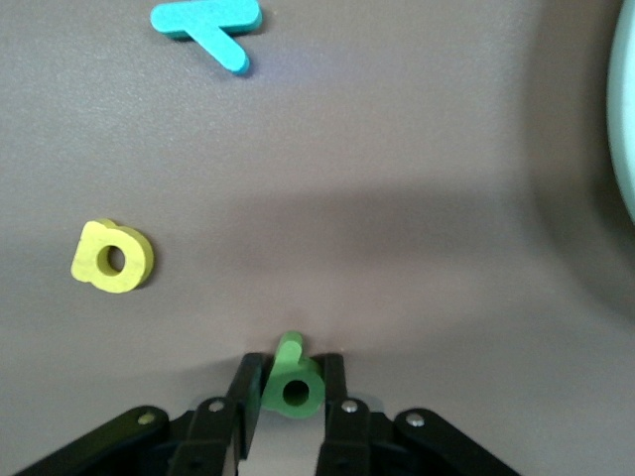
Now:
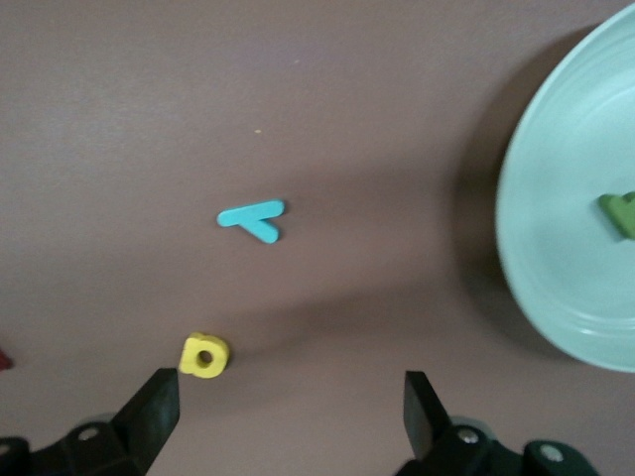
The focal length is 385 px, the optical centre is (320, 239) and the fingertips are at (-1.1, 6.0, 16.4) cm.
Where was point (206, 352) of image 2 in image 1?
[116, 250]
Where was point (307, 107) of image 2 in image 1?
out of view
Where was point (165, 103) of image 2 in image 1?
out of view
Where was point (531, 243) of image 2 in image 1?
out of view
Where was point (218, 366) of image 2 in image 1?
[133, 275]
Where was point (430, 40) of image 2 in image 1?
out of view
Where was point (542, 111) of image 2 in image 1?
out of view
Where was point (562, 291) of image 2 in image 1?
out of view
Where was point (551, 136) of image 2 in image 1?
out of view
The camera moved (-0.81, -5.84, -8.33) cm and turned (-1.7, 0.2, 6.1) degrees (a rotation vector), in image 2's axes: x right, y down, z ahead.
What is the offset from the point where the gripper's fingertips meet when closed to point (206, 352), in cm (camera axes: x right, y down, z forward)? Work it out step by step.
Match in image 1: (116, 250)
Lens distortion: small
Corrected for the turn = (116, 250) rotated by (1.7, -0.2, -6.1) degrees = (116, 260)
Disparity in y = 260 - 352 = -92 px
Pixels from centre = 260 - 239 = 21 px
Depth = (focal length × move down - pixels from centre × move ahead) / disparity = (385 × (-5.84) - 21 × (-8.33)) / (-92) = (-2248.4 - (-174.93)) / (-92) = -2073.47 / (-92) = 22.5 cm
Right of the camera = (x - centre x) × depth / focal length = (206 - 320) × 22.5 / 385 = -6.7 cm
Down from the camera = (y - centre y) × depth / focal length = (352 - 239) × 22.5 / 385 = 6.6 cm
Offset = (right, down, depth) - fingertips = (-6.7, 6.6, 22.5) - (-1.1, 6.0, 16.4) = (-5.6, 0.6, 6.1) cm
Between the fingers? no
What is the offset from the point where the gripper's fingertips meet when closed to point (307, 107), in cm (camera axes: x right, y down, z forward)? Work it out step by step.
Match in image 1: out of view, so can't triangulate
Depth ≈ 20.0 cm
Right of the camera = (x - centre x) × depth / focal length = (307 - 320) × 20.0 / 385 = -0.7 cm
Down from the camera = (y - centre y) × depth / focal length = (107 - 239) × 20.0 / 385 = -6.9 cm
Offset = (right, down, depth) - fingertips = (-0.7, -6.9, 20.0) - (-1.1, 6.0, 16.4) = (0.4, -12.9, 3.6) cm
Between the fingers? no
